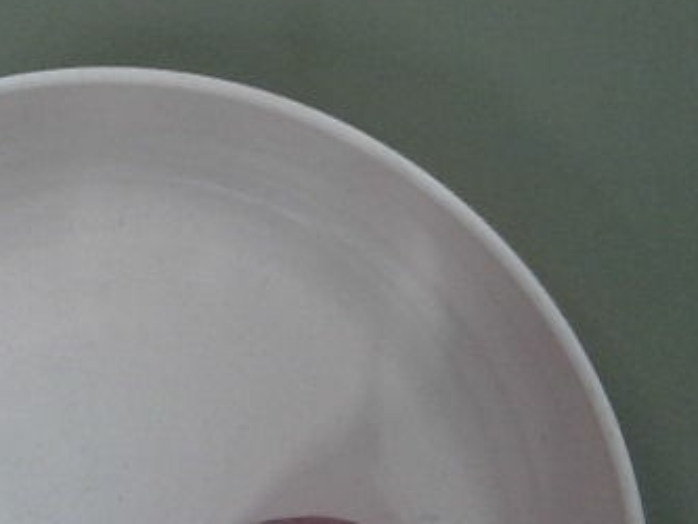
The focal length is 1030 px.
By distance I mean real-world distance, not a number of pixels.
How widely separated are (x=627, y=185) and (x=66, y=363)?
0.121m

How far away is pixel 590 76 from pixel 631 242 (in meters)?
0.035

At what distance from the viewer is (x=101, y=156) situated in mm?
203

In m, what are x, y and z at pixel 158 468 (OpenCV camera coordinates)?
(-0.039, 0.042, 0.214)

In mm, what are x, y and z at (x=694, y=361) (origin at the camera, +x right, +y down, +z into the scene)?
(71, 20, 212)

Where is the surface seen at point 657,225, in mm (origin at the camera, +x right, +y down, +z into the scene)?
(63, -8, 210)

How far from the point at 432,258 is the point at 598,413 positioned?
0.135 feet

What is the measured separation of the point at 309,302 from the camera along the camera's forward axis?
0.209m

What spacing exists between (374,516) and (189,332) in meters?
0.053

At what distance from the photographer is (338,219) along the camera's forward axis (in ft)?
0.658

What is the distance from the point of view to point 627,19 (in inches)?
8.13

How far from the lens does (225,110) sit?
189mm

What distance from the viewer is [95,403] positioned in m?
0.214

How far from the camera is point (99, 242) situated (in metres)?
0.210

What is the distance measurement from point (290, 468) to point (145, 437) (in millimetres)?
30

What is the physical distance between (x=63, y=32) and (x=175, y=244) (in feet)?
0.167

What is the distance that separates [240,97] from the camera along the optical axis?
0.607 ft

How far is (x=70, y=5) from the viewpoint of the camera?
0.211 meters
